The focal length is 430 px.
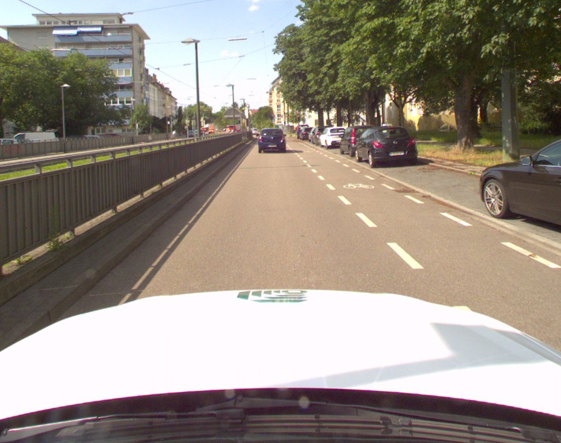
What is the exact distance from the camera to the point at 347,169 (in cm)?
1533

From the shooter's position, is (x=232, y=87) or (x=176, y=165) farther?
(x=232, y=87)

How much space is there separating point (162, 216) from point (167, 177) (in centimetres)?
296

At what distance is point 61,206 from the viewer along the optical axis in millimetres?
4686

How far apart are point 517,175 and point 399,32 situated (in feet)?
35.7

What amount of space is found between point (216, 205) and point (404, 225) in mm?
3674

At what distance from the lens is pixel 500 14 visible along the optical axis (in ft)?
29.5

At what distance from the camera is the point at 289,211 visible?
26.3 ft

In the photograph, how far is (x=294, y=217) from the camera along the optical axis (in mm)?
7478

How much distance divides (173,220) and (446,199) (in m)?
5.58

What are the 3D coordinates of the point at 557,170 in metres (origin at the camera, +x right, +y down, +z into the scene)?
(3.69, -0.69, 5.88)

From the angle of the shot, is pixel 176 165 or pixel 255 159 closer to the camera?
pixel 176 165

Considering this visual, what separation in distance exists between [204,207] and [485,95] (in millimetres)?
23250

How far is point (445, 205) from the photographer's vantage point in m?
8.63

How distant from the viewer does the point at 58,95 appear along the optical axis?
46.8 m

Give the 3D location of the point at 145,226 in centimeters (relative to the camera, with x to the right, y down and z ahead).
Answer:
(-198, 6, 635)

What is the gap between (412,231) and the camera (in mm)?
6548

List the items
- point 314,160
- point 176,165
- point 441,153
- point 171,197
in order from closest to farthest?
point 171,197 < point 176,165 < point 441,153 < point 314,160

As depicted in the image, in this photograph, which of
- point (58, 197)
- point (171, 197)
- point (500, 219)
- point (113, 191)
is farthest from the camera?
point (171, 197)

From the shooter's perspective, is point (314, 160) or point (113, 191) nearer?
point (113, 191)

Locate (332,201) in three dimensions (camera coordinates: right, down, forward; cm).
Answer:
(105, -43, 906)

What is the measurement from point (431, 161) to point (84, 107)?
50.1m

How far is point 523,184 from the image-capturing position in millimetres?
6502
